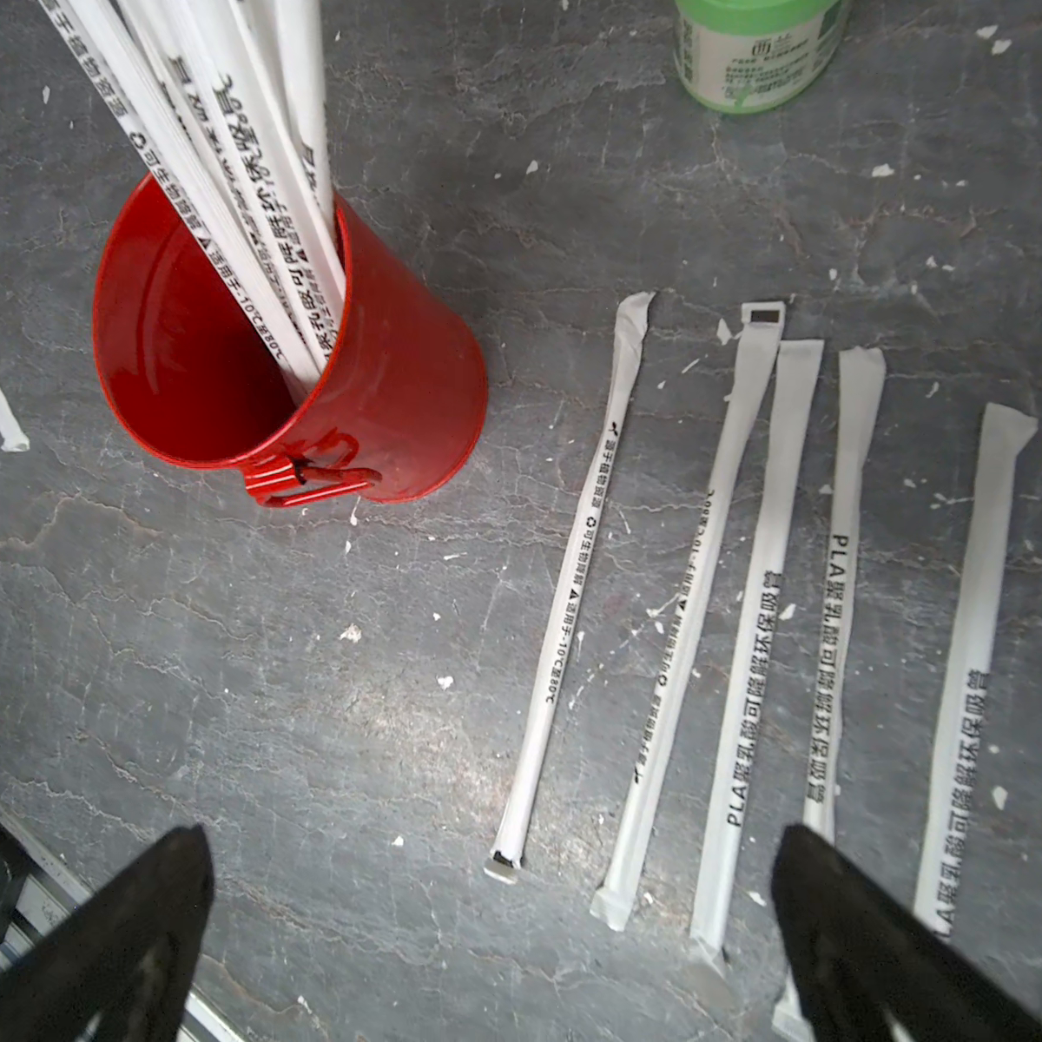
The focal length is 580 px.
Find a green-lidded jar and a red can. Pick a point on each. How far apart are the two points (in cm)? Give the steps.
Green-lidded jar: pixel (753, 49), depth ≈ 20.1 cm
Red can: pixel (383, 431), depth ≈ 19.4 cm
Offset in the image plane ≈ 17.7 cm
Depth offset = 20.1 − 19.4 = 0.7 cm
Distance = √(offset in the image plane² + depth offset²) = √(17.7² + 0.7²) = 17.7 cm
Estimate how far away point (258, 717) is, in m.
0.29
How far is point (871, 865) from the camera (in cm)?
20.9
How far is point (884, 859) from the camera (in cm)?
20.8
